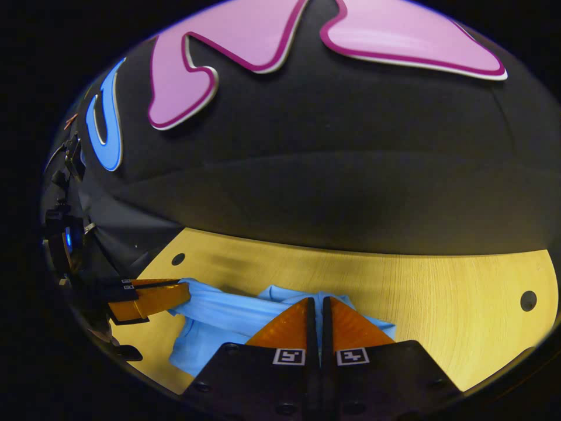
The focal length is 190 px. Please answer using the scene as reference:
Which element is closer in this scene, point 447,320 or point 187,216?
point 447,320

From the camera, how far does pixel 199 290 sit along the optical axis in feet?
0.62

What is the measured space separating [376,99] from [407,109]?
26 mm

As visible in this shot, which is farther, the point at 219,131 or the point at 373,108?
the point at 219,131

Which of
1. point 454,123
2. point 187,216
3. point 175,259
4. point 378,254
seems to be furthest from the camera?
point 175,259

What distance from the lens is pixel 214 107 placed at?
0.15 meters

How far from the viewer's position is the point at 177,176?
0.900 ft

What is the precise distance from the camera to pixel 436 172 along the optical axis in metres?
0.13

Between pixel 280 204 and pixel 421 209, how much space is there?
18.4 centimetres

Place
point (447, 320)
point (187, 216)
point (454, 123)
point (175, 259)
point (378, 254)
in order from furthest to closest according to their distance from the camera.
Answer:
point (175, 259), point (187, 216), point (378, 254), point (447, 320), point (454, 123)

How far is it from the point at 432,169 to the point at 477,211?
0.356 feet

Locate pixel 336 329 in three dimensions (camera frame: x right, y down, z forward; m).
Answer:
(0.028, 0.076, 0.082)

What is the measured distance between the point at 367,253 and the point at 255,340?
0.31m

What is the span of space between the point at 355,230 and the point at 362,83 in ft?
0.73

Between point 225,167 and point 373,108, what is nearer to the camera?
point 373,108

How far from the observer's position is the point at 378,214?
8.27 inches

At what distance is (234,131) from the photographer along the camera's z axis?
170 millimetres

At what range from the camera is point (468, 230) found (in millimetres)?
162

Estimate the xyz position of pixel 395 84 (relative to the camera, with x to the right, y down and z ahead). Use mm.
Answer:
(74, -104, 85)

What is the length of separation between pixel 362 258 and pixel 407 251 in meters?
0.09

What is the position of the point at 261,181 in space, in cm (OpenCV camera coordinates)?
(-2.4, -4.0, 22.6)

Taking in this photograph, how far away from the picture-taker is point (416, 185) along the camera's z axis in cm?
15.0

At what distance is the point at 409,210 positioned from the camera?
0.602 ft
